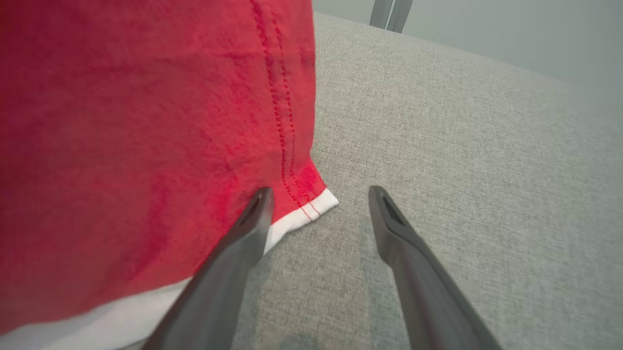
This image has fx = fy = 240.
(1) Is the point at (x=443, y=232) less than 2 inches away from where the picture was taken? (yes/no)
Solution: No.
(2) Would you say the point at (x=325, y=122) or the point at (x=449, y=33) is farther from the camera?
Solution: point at (x=449, y=33)
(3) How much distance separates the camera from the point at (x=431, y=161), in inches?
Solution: 5.8
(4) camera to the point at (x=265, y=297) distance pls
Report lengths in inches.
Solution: 4.0
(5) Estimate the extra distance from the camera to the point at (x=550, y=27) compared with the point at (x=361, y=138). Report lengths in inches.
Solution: 10.7
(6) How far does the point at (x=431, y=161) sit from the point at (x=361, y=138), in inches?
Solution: 1.8
